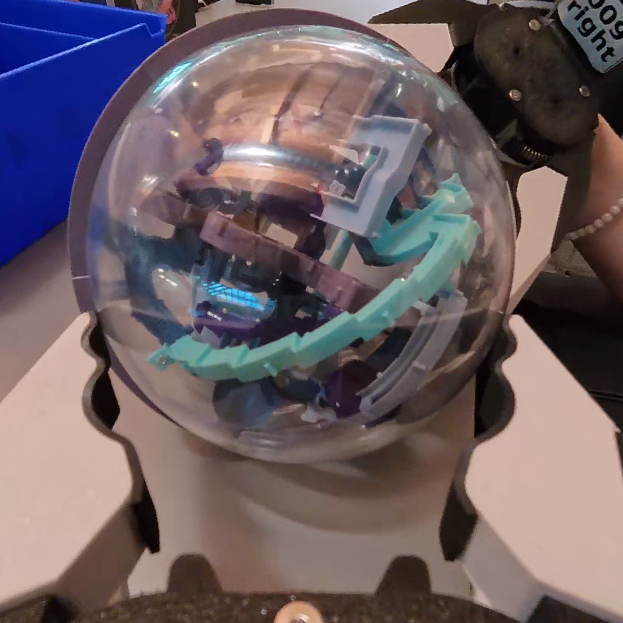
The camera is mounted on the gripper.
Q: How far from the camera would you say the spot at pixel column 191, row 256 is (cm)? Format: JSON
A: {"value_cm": 11}
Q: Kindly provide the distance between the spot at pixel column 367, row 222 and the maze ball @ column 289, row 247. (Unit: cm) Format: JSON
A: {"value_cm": 2}
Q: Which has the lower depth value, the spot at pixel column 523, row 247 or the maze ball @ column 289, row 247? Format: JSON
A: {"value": "maze ball @ column 289, row 247"}
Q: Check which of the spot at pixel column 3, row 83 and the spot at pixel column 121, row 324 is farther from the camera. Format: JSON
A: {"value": "spot at pixel column 3, row 83"}
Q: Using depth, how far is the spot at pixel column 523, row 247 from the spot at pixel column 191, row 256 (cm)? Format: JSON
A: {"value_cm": 16}
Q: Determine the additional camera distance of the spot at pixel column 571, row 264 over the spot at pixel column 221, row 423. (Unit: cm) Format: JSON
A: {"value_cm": 144}
